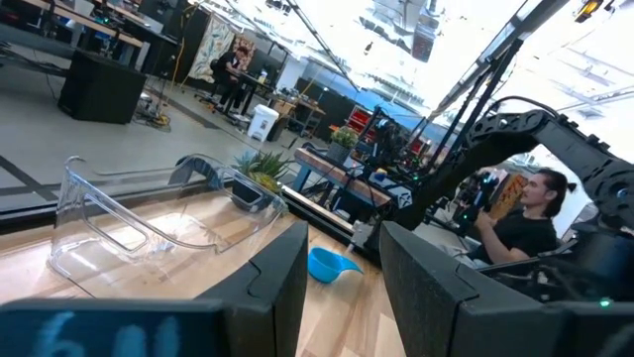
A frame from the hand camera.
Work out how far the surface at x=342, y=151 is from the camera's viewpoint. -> Roughly 81.9 inches.
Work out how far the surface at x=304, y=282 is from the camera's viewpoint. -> Roughly 3.6 inches.
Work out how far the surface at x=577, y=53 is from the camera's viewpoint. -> Roughly 145.9 inches.
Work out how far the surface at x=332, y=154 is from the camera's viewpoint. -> Roughly 83.8 inches.
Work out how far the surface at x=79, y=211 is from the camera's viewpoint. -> Roughly 11.6 inches.
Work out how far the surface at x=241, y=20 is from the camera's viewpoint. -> Roughly 202.9 inches.
